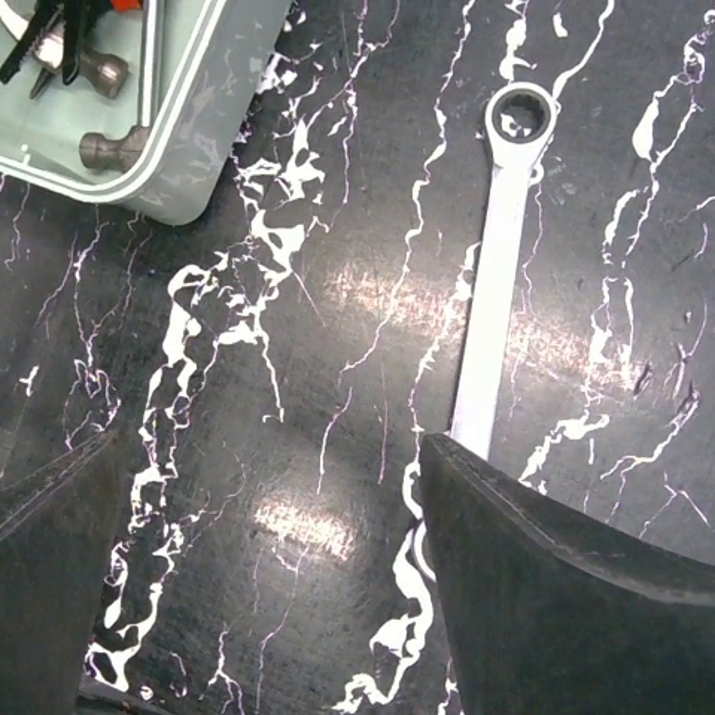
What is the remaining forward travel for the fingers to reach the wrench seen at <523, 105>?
0.204 m

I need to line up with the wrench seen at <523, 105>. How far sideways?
0.127 m to the right

